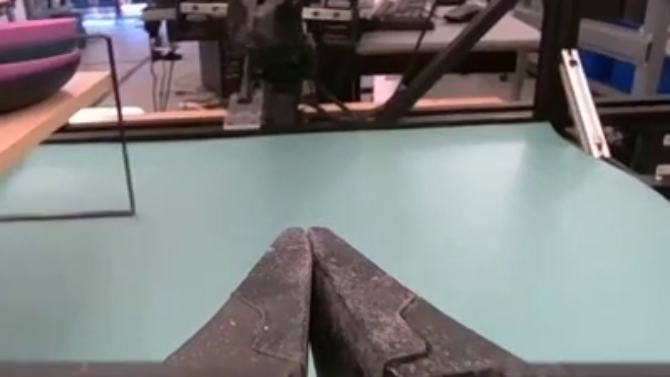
closer to viewer the spot at <71, 346> vs the spot at <394, 340>: The spot at <394, 340>
the spot at <520, 146> camera distance: 68 centimeters
the spot at <265, 206> distance to camera: 53 centimeters
range to the spot at <262, 153>: 67 centimeters
the spot at <419, 163> distance from lens: 63 centimeters
line length the spot at <71, 346> to the spot at <394, 340>: 34 centimeters
